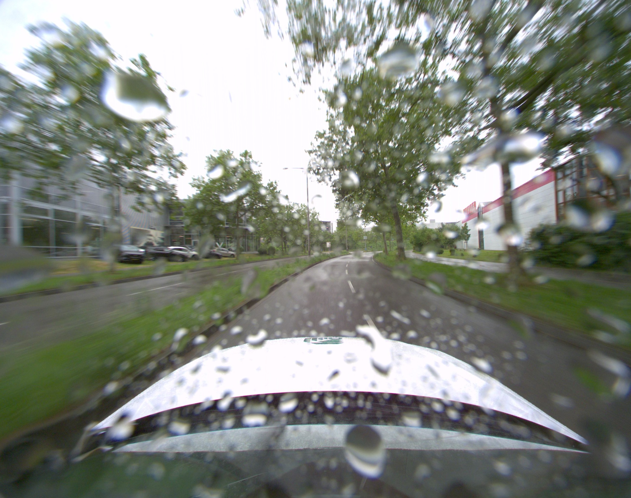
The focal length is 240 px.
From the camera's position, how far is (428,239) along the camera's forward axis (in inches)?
1472

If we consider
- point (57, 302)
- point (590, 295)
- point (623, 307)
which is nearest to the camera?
point (623, 307)

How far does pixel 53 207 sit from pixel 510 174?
109 feet

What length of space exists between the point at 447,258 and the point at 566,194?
41.7ft

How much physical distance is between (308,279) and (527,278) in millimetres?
8221

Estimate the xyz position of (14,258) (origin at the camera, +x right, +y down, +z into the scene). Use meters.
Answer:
(-21.66, 0.75, 16.72)

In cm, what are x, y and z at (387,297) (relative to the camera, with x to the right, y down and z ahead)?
(212, 153, 740)

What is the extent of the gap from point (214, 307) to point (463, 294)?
678 centimetres

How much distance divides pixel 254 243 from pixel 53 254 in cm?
3113

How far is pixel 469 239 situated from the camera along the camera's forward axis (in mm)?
42137

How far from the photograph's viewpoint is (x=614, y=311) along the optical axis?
173 inches

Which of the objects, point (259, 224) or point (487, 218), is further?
point (487, 218)

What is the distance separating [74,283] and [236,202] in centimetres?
1860

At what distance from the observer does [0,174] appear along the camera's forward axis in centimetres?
1126

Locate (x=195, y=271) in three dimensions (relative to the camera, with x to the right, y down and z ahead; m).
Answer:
(-8.93, 1.71, 16.90)

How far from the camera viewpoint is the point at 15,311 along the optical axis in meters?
6.16

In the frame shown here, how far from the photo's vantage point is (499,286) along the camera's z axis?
7.25m

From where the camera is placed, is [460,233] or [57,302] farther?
[460,233]

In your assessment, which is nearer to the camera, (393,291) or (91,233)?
(393,291)

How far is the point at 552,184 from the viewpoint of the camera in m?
25.3

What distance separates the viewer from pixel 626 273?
9.48 meters

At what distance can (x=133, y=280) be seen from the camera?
12078 millimetres

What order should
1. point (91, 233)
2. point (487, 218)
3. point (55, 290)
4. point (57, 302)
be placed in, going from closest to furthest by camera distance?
point (57, 302)
point (55, 290)
point (91, 233)
point (487, 218)
